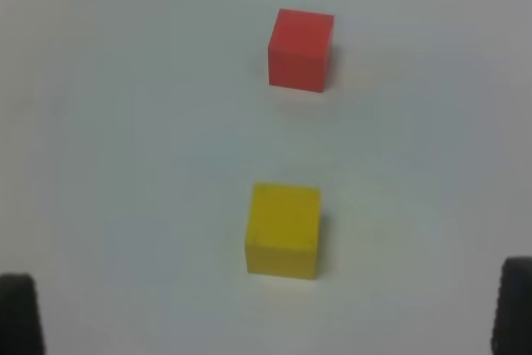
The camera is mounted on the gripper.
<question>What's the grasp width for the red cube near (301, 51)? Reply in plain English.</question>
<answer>Measured across, the red cube near (301, 51) comes to 41 millimeters.</answer>
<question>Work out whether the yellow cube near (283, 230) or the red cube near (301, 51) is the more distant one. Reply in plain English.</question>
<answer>From the camera's viewpoint, the farther of the yellow cube near (283, 230) and the red cube near (301, 51) is the red cube.</answer>
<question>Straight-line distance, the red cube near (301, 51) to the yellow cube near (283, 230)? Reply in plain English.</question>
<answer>The Euclidean distance from the red cube near (301, 51) to the yellow cube near (283, 230) measures 135 millimeters.</answer>
